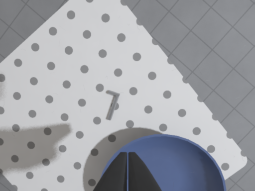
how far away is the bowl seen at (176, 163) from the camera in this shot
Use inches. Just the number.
8.7
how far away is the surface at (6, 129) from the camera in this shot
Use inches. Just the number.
9.0
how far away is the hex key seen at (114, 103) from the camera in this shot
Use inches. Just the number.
8.4
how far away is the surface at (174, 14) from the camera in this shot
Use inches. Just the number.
8.2
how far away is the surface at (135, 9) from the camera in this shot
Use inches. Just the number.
8.2
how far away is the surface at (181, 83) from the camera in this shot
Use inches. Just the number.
8.4
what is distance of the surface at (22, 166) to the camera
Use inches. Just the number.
9.2
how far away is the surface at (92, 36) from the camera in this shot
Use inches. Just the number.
8.4
